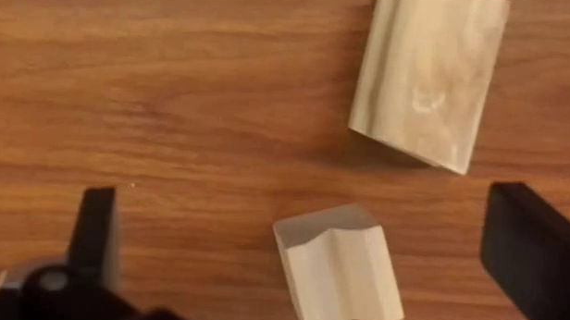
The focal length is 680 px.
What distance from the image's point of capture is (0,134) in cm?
20.9

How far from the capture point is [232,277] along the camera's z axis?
0.760ft

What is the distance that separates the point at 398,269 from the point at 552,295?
104mm

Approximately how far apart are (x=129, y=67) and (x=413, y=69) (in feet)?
0.285

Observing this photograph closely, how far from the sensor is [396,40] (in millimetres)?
199

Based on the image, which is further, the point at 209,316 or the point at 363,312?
the point at 209,316

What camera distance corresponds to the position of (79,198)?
0.217 m

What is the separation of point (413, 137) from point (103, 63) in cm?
9.8

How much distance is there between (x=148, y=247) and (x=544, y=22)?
148mm

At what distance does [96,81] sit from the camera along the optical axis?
8.34 inches

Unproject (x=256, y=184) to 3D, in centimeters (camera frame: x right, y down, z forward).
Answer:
(-1.0, 0.8, 22.6)

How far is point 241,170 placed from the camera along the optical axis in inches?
8.83

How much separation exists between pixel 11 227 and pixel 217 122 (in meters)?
0.076

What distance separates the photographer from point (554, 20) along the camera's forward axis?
23.1 centimetres

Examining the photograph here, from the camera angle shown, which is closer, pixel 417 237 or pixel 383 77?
pixel 383 77

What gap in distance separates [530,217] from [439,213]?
3.69 inches

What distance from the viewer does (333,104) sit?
225 millimetres

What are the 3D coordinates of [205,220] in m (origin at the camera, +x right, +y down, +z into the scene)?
(-0.027, 0.020, 0.226)

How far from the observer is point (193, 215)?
22.5cm

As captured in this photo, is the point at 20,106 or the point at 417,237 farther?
the point at 417,237

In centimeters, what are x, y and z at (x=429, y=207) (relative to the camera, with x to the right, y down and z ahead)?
(4.8, 1.6, 23.7)
